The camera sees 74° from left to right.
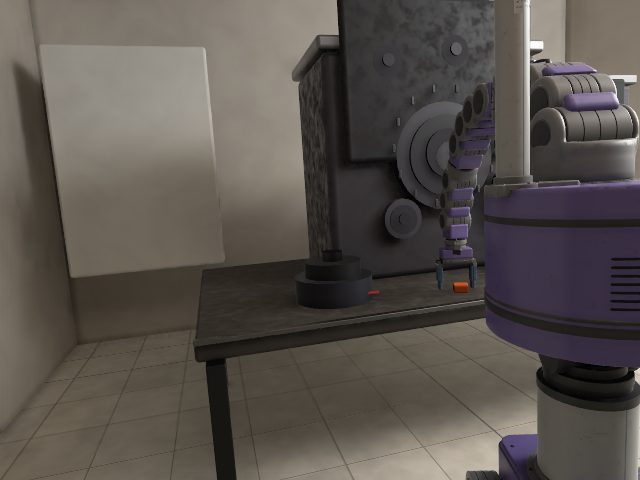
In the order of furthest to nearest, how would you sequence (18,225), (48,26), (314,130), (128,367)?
1. (48,26)
2. (128,367)
3. (18,225)
4. (314,130)

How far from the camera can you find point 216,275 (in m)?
1.944

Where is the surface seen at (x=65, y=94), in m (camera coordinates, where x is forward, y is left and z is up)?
(2.253, 1.351, 0.773)

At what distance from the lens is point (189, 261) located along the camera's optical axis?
2505mm

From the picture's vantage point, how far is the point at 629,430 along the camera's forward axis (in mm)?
710

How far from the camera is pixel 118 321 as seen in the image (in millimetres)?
2954

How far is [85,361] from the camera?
2.599 meters

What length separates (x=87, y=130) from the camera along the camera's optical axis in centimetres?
229.7

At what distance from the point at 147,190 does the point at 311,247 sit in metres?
1.095

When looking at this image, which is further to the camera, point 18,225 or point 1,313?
point 18,225

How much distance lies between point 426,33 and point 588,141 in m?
1.026

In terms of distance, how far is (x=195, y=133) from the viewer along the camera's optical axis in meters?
2.435

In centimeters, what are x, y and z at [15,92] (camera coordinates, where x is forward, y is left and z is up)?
(231.3, 166.0, 80.4)

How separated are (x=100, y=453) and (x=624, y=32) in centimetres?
412.3

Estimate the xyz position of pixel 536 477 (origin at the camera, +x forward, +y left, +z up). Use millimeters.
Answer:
(806, -411, -451)

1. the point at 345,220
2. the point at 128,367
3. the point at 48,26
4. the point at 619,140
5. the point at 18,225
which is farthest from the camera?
the point at 48,26

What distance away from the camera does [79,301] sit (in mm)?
2877

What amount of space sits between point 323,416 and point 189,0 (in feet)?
8.932

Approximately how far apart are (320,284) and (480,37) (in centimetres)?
111.4

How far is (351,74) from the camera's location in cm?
148.3

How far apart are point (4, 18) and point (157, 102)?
88.7 cm

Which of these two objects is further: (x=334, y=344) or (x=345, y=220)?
(x=334, y=344)

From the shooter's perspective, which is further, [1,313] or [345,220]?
[1,313]
